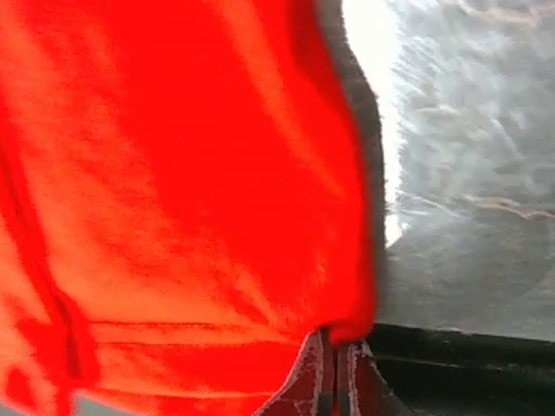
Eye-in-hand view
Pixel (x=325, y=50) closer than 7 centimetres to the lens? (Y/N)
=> N
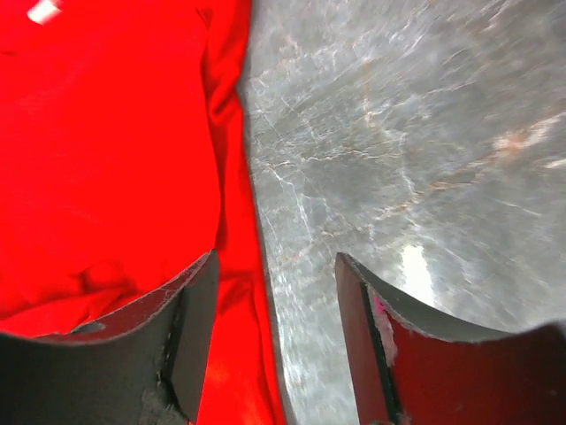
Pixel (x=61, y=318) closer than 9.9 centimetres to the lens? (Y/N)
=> N
